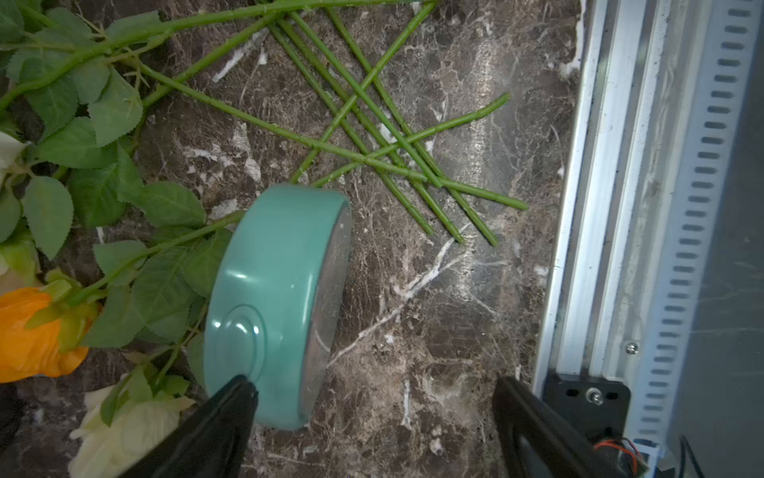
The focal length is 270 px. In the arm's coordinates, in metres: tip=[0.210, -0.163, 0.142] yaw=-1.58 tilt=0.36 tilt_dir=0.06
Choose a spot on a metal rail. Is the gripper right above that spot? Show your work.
Metal rail: pixel (620, 207)
Spot straight below the gripper: (377, 283)
Gap right in the image ≈ 0.201 m
Gap up in the image ≈ 0.059 m
Image right, in the arm's axes = (cos(yaw), sin(yaw)) = (cos(-1.58), sin(-1.58)) = (-0.009, -1.000)
Image up, in the arm's axes = (-sin(yaw), cos(yaw)) = (1.000, -0.009)
Move = gap right · image right + gap up · image up = 0.201 · (-0.009, -1.000) + 0.059 · (1.000, -0.009) = (0.057, -0.202) m
Goal = tip + move = (0.210, -0.163) + (0.057, -0.202) = (0.267, -0.365) m
Distance to move = √(0.057² + (-0.202)²) = 0.210 m
Lined up (within 0.02 m)? 0.210 ≥ 0.02, so no
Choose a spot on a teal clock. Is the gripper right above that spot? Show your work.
Teal clock: pixel (273, 298)
Spot straight below the gripper: (377, 283)
Gap right in the image ≈ -0.041 m
Gap up in the image ≈ 0.027 m, after correcting for the viewing angle (in raw pixels, the point is below the landing spot)
Image right, in the arm's axes = (cos(yaw), sin(yaw)) = (cos(-1.58), sin(-1.58)) = (-0.009, -1.000)
Image up, in the arm's axes = (-sin(yaw), cos(yaw)) = (1.000, -0.009)
Move = gap right · image right + gap up · image up = -0.041 · (-0.009, -1.000) + 0.027 · (1.000, -0.009) = (0.027, 0.041) m
Goal = tip + move = (0.210, -0.163) + (0.027, 0.041) = (0.237, -0.122) m
Distance to move = √(0.027² + 0.041²) = 0.049 m
Lined up (within 0.02 m)? 0.049 ≥ 0.02, so no
